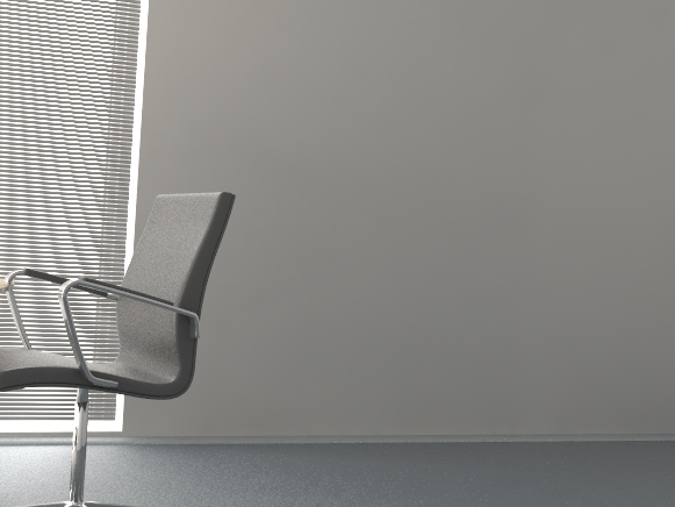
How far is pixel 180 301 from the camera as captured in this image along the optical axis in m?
2.92

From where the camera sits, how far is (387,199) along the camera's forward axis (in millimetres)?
4925

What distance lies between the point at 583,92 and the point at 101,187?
247 centimetres

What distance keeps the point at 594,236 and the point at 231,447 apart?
2.14 metres

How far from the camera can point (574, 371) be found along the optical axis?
527cm

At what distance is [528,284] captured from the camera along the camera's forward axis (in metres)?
5.18

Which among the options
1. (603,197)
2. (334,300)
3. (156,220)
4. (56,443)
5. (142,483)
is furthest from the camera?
(603,197)

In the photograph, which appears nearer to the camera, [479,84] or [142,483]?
[142,483]

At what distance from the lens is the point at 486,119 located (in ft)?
16.7

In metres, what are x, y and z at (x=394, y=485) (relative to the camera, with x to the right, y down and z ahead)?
(0.22, 0.90, 4.02)

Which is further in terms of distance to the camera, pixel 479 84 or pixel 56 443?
pixel 479 84

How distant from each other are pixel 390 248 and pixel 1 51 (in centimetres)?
197

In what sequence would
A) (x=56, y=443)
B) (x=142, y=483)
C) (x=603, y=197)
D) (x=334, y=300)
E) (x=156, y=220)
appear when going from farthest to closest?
1. (x=603, y=197)
2. (x=334, y=300)
3. (x=56, y=443)
4. (x=142, y=483)
5. (x=156, y=220)

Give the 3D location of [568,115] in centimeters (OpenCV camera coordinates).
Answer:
(118, -70, 524)

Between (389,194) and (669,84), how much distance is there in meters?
1.71

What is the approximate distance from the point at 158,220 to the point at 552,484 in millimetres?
1995

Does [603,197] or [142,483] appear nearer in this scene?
[142,483]

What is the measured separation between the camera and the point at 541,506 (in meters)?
3.81

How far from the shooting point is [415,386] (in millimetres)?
4992

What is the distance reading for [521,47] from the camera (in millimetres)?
5140

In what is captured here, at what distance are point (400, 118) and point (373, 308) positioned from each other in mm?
923

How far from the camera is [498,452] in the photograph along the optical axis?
15.8 ft

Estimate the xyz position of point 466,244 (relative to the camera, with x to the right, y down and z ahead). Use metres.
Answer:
(0.63, -0.04, 5.06)
